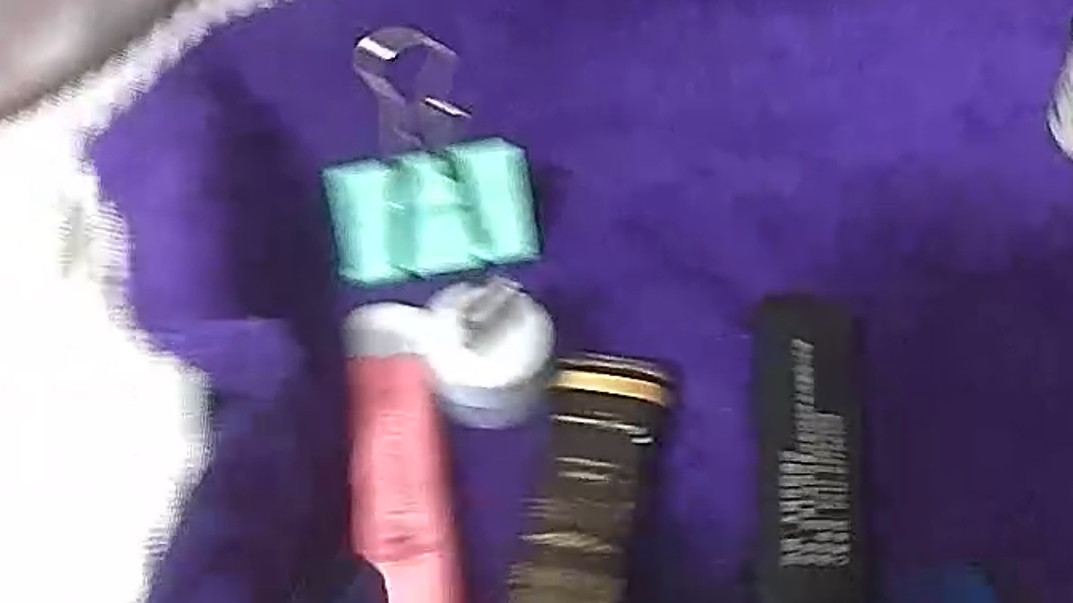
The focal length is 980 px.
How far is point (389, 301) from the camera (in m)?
0.215
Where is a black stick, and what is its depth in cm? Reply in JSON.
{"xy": [811, 485], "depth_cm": 18.0}
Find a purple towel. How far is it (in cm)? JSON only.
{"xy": [848, 101], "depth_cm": 25.2}
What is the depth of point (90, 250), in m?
0.234
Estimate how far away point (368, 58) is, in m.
0.238
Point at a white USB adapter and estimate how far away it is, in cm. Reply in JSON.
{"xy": [496, 349], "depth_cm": 18.3}
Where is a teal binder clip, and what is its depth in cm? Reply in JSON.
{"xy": [432, 213], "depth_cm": 21.5}
